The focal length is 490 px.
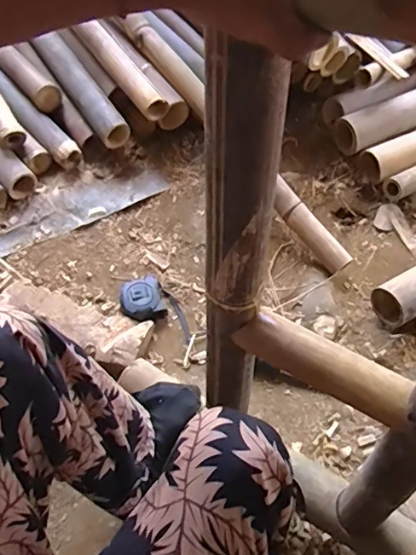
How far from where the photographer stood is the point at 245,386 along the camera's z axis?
619 millimetres

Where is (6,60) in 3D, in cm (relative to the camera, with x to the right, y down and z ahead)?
(-48.1, -51.8, 119.8)

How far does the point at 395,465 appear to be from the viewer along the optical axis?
1.666ft

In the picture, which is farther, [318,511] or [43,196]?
[43,196]

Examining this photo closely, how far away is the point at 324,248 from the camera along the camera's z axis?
3.269ft

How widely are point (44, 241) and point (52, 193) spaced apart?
12.2cm

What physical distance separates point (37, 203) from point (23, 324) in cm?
64.4

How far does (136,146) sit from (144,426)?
2.313 ft

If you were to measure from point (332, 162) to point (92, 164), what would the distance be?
565 mm

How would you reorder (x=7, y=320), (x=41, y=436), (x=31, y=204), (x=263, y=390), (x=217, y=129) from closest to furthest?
(x=217, y=129)
(x=7, y=320)
(x=41, y=436)
(x=263, y=390)
(x=31, y=204)

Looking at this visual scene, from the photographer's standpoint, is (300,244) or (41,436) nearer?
(41,436)

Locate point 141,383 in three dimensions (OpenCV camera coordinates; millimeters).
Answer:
(-110, 177, 817)

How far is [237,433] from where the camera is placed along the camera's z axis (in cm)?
43.3

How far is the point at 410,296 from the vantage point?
35.40 inches

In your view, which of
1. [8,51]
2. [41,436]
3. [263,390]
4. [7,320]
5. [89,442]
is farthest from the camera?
[8,51]

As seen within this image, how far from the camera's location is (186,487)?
1.389 ft

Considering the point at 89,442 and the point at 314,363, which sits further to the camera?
the point at 89,442

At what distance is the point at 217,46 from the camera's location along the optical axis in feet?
1.04

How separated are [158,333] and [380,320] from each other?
0.44 m

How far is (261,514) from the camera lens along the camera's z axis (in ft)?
1.37

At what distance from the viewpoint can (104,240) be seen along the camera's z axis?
3.419 feet

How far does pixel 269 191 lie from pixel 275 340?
176 mm

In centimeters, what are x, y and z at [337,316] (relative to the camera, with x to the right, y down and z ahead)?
(25.1, 7.6, 95.3)
